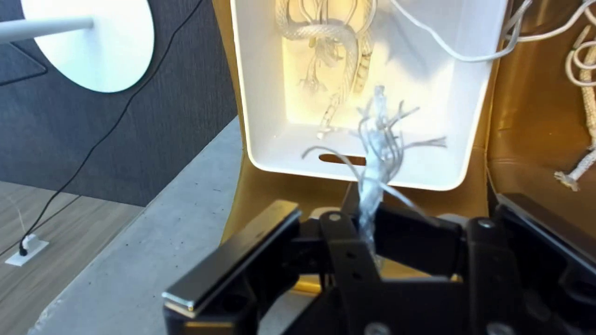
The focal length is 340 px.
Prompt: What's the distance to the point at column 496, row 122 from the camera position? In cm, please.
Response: 54.6

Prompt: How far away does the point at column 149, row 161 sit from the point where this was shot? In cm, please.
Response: 163.7

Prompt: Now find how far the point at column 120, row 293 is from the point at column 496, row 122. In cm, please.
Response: 69.1

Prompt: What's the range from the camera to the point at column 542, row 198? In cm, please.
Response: 49.7

